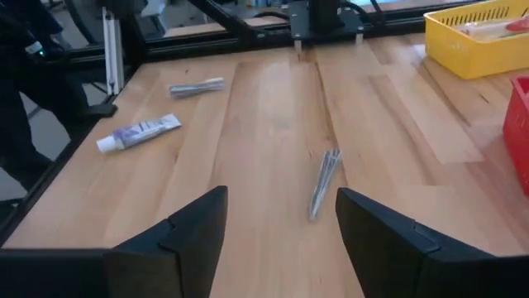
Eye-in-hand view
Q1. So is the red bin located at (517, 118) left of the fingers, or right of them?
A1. Right, I think.

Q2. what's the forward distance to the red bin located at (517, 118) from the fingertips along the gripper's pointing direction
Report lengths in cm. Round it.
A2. Approximately 14 centimeters.

